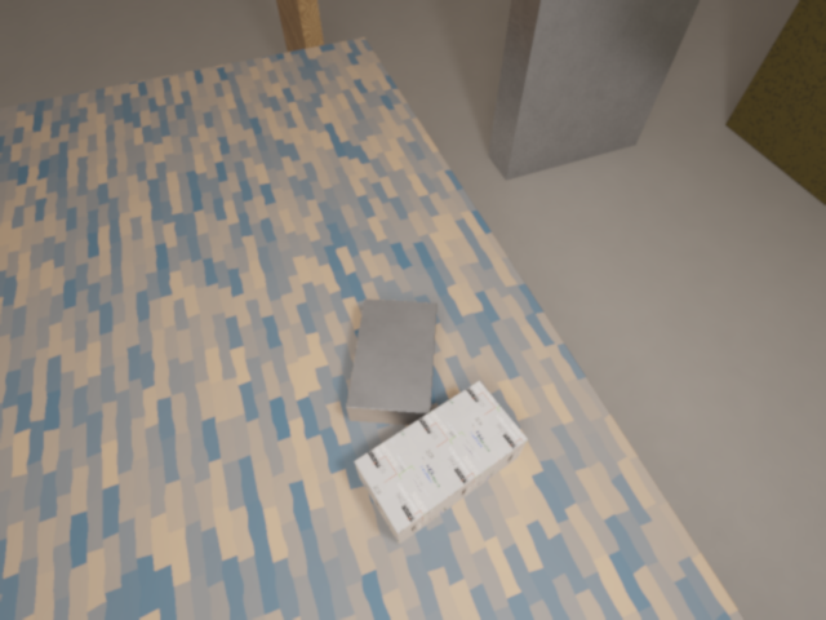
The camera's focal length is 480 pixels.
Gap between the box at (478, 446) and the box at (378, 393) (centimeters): 0.6 cm
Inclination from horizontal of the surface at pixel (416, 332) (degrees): 0°
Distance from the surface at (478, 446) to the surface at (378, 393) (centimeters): 12.8 cm
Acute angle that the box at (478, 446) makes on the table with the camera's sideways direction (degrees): 34°
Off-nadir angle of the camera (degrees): 35°
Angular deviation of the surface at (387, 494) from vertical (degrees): 90°
